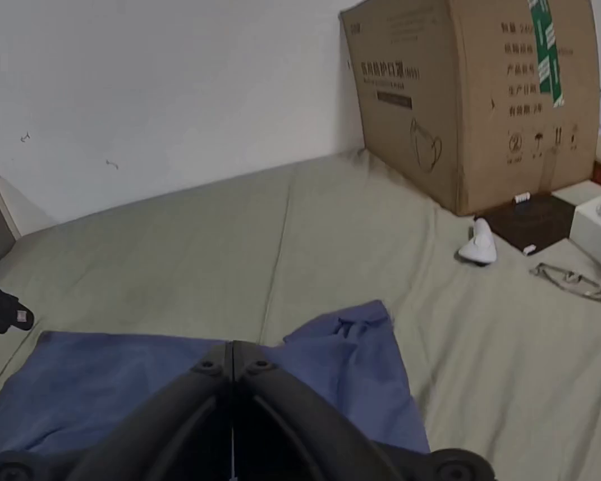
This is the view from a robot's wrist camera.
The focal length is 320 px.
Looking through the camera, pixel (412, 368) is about 362 millimeters away.
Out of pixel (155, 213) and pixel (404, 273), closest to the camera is pixel (404, 273).
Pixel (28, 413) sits 308 millimeters from the camera.
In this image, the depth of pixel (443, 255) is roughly 535 millimeters.
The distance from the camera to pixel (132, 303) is 539 millimeters.
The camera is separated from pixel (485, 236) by 494 millimeters.
